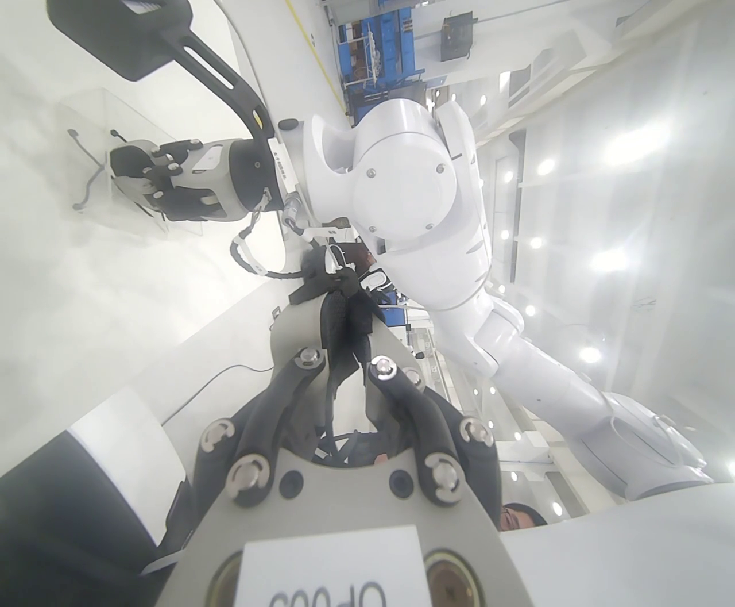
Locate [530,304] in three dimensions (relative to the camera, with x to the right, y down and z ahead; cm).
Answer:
(374.3, 7.0, 541.7)

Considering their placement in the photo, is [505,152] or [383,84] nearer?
[383,84]

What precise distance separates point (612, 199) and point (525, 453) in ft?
14.630

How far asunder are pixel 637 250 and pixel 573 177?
164.5cm

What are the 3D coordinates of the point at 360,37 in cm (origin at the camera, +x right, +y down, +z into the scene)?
(12.9, -458.5, 445.1)

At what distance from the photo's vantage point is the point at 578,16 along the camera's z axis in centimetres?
379.7

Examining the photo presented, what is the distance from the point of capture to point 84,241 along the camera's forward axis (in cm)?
21.0

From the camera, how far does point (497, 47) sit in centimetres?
439.9

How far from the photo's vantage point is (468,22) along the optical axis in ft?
13.869

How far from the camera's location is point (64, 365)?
0.191 m

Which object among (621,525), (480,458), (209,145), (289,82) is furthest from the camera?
(289,82)

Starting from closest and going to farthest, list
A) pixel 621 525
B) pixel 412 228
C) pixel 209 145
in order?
pixel 412 228 < pixel 209 145 < pixel 621 525

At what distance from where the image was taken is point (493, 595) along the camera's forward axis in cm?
4.5

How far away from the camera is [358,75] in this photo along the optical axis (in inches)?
188.04

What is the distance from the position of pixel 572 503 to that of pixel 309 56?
7336mm

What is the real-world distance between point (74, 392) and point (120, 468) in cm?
45.7

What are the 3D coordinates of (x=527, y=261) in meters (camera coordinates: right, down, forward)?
(3.691, -0.853, 5.411)

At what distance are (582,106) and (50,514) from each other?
6.816 meters

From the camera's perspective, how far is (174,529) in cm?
57.8

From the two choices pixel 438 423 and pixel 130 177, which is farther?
pixel 130 177

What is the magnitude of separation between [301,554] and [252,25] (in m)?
2.843

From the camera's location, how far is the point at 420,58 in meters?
4.690

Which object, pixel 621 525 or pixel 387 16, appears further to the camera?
pixel 387 16
